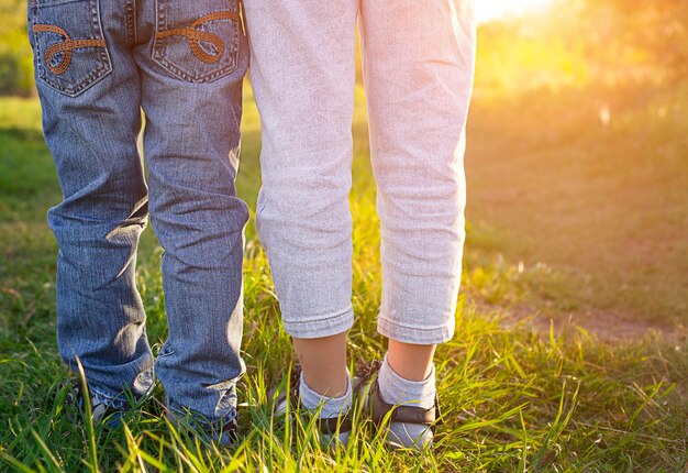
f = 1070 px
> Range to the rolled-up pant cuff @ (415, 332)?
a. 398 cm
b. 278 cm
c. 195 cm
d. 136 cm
d.
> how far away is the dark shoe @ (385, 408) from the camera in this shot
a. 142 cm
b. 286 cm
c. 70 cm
a.
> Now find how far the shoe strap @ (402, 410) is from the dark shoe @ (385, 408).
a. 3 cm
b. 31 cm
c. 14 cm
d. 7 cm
a.
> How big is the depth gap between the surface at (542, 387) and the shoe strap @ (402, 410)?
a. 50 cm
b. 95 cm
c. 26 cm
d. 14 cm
c.
